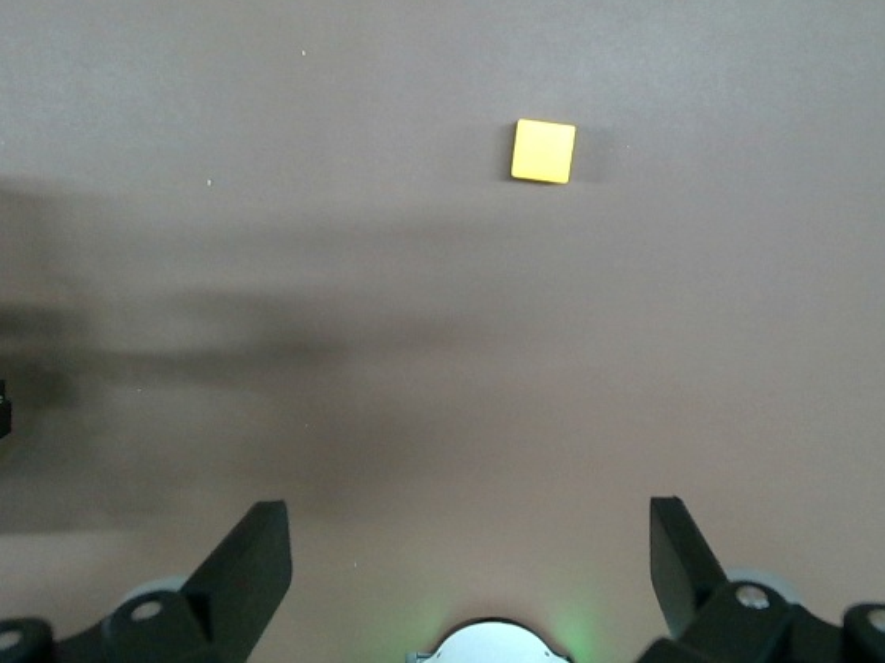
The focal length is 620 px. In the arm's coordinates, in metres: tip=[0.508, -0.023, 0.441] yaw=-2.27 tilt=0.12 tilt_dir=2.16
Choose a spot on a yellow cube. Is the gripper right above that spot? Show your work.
Yellow cube: at (543, 147)
Going straight down, the gripper lands at: (510, 241)
Gap right in the picture ≈ 0.031 m
Gap up in the picture ≈ 0.089 m
Picture right, in the arm's axes = (cos(yaw), sin(yaw)) = (cos(-2.27), sin(-2.27)) = (-0.644, -0.765)
Picture up, in the arm's axes = (-sin(yaw), cos(yaw)) = (0.765, -0.644)
Move = gap right × picture right + gap up × picture up = 0.031 × (-0.644, -0.765) + 0.089 × (0.765, -0.644) = (0.048, -0.081) m
New position = tip + move = (0.508, -0.023) + (0.048, -0.081) = (0.556, -0.104) m
Length of the move = √(0.048² + (-0.081)²) = 0.094 m
Lined up (within 0.02 m)? 0.094 ≥ 0.02, so no
